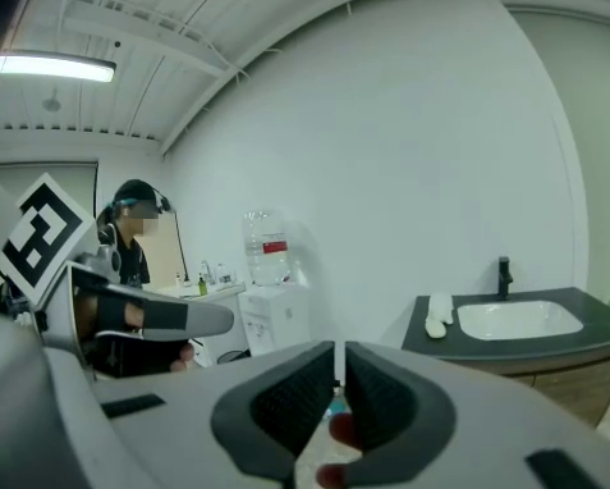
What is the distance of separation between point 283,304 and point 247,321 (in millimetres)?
263

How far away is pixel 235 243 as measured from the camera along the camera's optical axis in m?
1.599

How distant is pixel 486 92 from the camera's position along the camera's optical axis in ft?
1.638

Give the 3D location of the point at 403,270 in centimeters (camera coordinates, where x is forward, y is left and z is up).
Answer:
(84.3, -47.0, -12.9)

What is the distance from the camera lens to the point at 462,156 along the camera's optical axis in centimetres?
62.8

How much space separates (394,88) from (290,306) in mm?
1285

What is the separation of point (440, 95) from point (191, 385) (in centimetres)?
116.4

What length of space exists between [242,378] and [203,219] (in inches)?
83.59

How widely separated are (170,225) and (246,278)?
62.16 inches

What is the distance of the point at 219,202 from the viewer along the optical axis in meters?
1.708

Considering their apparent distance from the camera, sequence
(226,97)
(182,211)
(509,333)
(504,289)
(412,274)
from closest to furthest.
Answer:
(509,333) → (504,289) → (412,274) → (226,97) → (182,211)

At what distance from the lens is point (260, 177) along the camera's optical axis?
1.355 m

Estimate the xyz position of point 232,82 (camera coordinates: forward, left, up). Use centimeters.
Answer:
(155.0, 77.3, 156.5)

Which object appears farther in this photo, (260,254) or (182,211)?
(182,211)

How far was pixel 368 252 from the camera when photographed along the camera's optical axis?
0.939 meters

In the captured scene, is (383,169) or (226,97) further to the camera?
(226,97)

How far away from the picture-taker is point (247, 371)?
0.241 feet

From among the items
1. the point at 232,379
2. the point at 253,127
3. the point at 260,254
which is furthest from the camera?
the point at 253,127

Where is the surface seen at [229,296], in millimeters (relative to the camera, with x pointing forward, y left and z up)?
(1414, 572, -384)

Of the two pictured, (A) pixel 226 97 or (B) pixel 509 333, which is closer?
(B) pixel 509 333

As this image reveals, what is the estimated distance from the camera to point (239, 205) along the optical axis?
4.999 ft

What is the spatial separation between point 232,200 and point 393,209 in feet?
4.208

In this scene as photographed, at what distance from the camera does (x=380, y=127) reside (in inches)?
32.72
